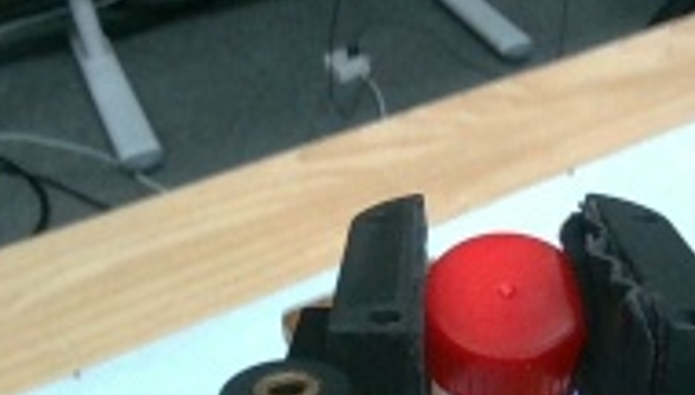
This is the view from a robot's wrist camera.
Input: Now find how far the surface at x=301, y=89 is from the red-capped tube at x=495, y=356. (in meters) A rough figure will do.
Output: About 1.46 meters apart.
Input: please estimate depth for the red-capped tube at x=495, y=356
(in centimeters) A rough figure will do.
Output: Its depth is about 8 centimeters.
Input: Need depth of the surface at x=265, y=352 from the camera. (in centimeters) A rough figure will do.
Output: The depth is 26 centimeters.
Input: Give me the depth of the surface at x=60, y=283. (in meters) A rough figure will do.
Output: 0.32 meters, roughly.
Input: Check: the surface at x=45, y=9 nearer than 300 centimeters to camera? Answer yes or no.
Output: Yes.
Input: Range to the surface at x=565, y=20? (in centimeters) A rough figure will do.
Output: It's about 167 centimeters away.
